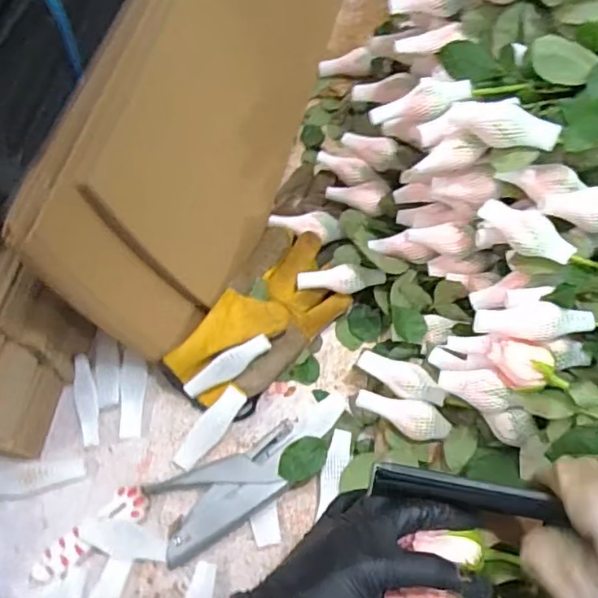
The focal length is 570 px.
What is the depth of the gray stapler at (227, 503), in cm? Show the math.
Edges: (144, 493), (292, 424)
Physical size ≈ 14.9 cm
Apparent size = √((292 - 144)² + (493 - 424)²) = 163 px
Depth = focal length × physical size / apparent size = 570 × 14.9 / 163 = 52.1 cm
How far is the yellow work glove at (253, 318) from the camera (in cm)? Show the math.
Edges: (177, 382), (320, 241)
Physical size ≈ 20.3 cm
Apparent size = √((320 - 177)² + (382 - 241)²) = 201 px
Depth = focal length × physical size / apparent size = 570 × 20.3 / 201 = 57.6 cm
